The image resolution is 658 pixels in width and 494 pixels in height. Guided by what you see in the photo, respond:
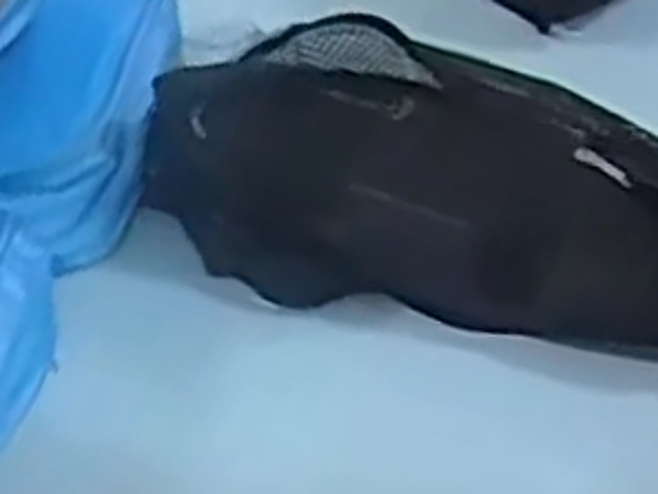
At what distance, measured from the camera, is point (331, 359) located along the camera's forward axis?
56.5 centimetres

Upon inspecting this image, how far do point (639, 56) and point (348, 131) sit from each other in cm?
26.9

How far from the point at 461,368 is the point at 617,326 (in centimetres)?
6.6

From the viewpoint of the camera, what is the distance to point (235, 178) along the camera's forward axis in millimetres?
608

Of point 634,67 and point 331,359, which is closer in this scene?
point 331,359

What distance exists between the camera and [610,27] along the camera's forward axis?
30.19 inches

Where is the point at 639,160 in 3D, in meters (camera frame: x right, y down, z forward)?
(0.136, -0.038, 0.591)

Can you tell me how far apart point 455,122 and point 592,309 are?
9.8cm

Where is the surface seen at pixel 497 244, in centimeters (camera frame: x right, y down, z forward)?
(6.8, -0.1, 54.7)

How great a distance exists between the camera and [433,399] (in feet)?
1.797

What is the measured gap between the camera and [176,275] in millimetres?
603

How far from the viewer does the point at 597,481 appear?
532 mm

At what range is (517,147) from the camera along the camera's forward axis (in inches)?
22.53

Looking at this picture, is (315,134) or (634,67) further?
(634,67)

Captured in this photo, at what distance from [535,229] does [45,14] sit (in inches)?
10.22

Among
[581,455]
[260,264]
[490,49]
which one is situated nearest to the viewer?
[581,455]

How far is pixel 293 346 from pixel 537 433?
0.352ft

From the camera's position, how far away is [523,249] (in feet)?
1.788

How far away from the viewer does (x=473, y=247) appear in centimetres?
55.0

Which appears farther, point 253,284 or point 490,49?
point 490,49

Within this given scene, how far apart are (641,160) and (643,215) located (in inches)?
1.78

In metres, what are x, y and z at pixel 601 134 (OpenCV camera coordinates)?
(0.122, -0.051, 0.604)

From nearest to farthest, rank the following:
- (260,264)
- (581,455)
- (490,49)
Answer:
(581,455) → (260,264) → (490,49)
